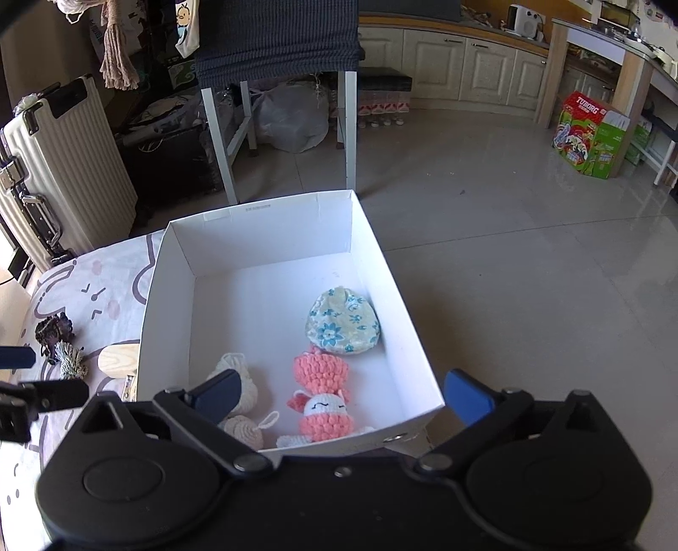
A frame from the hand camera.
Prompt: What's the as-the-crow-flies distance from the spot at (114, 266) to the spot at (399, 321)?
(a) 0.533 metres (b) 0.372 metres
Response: (a)

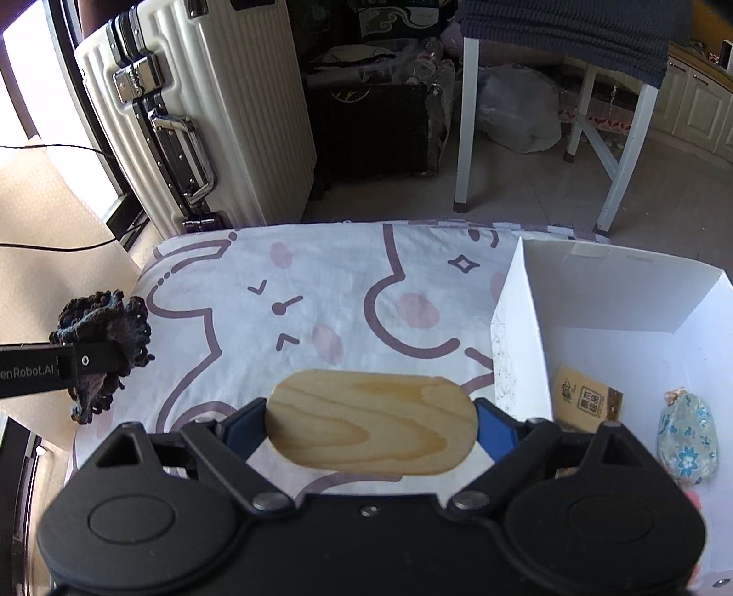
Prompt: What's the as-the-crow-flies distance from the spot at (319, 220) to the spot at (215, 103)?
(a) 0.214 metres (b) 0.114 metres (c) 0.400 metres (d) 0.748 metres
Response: (c)

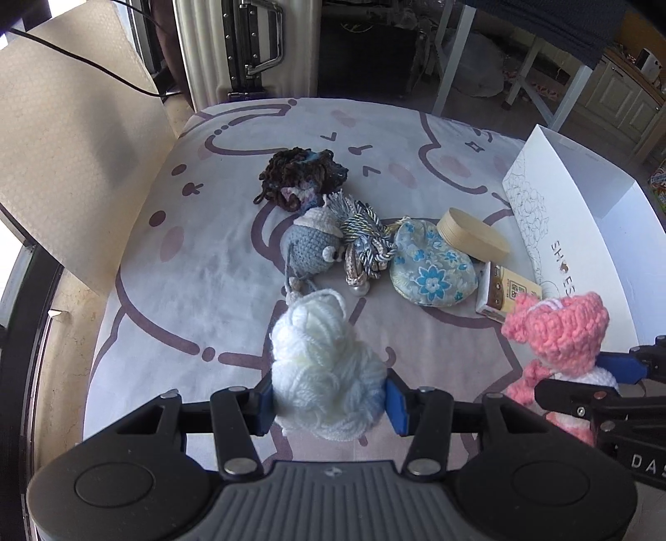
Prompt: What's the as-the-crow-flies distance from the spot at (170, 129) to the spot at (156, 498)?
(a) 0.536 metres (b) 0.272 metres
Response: (a)

